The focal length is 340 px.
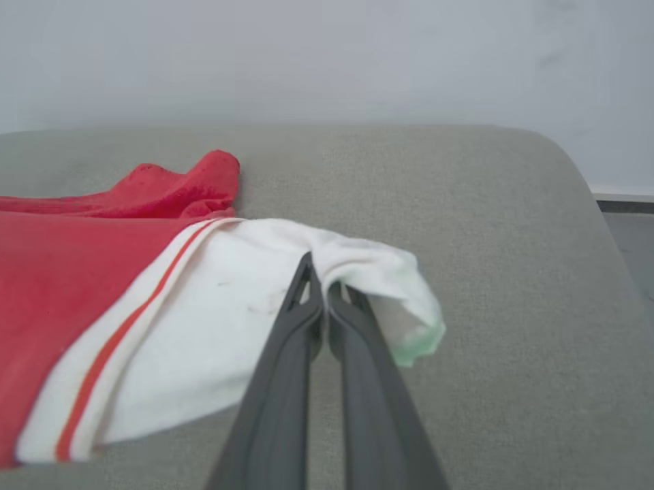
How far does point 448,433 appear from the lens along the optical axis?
25.9 cm

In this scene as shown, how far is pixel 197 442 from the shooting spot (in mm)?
269

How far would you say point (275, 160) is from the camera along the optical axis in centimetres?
45.0

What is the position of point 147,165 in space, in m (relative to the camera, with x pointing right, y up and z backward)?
(-0.232, 0.103, -0.423)

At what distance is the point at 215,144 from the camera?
1.591 feet

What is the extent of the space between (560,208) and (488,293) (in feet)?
0.530

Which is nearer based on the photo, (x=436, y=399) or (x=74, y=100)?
(x=436, y=399)

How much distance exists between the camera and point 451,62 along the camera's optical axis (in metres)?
0.563

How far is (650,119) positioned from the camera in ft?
1.978

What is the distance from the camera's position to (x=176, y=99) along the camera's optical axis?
66.9 centimetres

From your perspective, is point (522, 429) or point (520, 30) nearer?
point (522, 429)

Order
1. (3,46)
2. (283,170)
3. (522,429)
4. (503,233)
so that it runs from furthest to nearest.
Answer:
(3,46) → (283,170) → (503,233) → (522,429)

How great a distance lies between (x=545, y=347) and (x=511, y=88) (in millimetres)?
494

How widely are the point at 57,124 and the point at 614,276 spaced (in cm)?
106.4

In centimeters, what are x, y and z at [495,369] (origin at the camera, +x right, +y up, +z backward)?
(14.3, -10.5, -28.2)

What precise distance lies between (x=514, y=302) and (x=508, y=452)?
12.9cm

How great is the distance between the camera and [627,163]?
0.688 meters

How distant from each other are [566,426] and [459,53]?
55.0 centimetres

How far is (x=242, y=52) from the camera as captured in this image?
1.910 ft

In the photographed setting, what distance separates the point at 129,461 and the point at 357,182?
359 millimetres

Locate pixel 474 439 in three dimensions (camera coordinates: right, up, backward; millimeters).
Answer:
(114, -150, -255)

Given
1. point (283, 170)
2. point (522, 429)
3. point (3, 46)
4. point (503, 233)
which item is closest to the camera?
point (522, 429)

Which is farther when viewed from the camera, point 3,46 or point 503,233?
point 3,46
